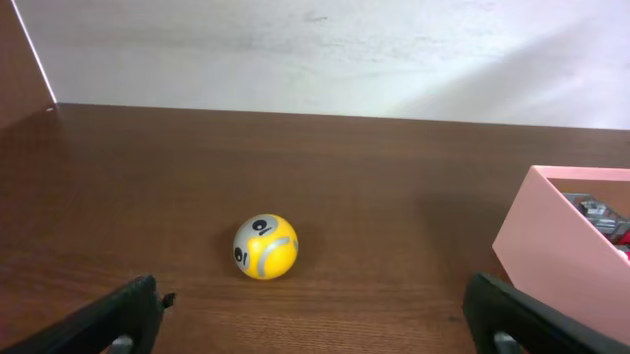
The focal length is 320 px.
Along the line the hand is pointing, how far ahead of the fingertips does the yellow toy at (266, 240) lie, in cm? Number only.

14.7

How deep is the box at (565, 265) relative to the fingertips, in the gripper's pointing direction, in cm? Number only.

11.4

Which side would I find the yellow toy at (266, 240) on relative to my fingers, left or right?

left

Which way, and how far, should the hand shift sideways to be centered on the box at (565, 265), in cm? Number only. Count right as positive.

+18.7

